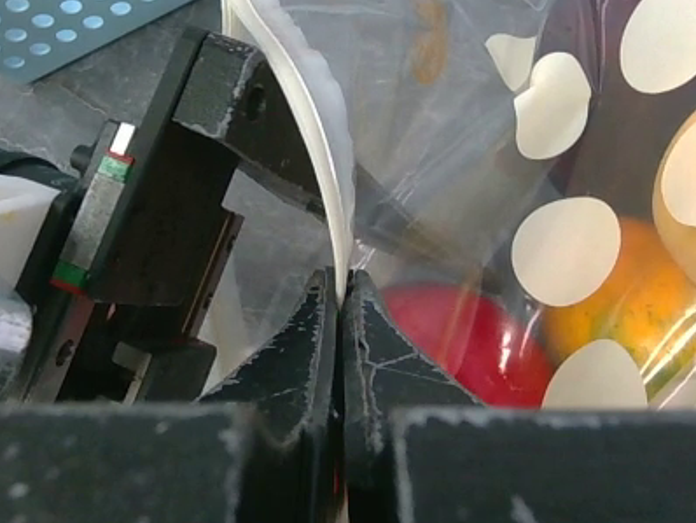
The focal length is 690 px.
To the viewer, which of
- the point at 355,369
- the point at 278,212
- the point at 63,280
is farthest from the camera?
the point at 278,212

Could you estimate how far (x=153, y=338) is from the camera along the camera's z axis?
7.76 inches

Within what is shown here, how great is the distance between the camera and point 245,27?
5.34 inches

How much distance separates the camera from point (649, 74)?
16.2 centimetres

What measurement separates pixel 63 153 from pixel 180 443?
0.319 metres

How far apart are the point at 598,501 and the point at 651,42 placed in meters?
0.160

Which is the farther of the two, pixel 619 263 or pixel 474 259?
pixel 474 259

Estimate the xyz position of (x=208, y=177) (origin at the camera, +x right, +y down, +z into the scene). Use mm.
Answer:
(-34, -20, 164)

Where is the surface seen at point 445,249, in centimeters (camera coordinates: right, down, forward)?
(2.6, -0.4, 18.4)

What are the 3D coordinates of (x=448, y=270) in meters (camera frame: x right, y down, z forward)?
(0.027, 0.002, 0.186)

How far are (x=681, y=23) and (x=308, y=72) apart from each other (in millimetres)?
97

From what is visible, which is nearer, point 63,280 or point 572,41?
point 63,280

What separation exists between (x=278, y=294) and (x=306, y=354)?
181mm

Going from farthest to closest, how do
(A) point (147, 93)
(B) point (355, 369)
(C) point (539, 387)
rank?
(A) point (147, 93)
(C) point (539, 387)
(B) point (355, 369)

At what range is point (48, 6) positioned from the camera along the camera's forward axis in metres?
0.277

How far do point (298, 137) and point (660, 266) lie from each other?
0.280 feet

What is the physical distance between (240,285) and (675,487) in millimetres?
257

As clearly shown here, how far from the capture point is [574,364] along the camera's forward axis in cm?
15.8

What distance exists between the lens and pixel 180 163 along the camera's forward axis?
15.0cm

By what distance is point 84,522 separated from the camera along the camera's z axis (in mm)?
32

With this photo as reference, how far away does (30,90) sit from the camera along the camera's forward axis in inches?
13.12

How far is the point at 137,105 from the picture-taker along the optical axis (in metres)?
0.313
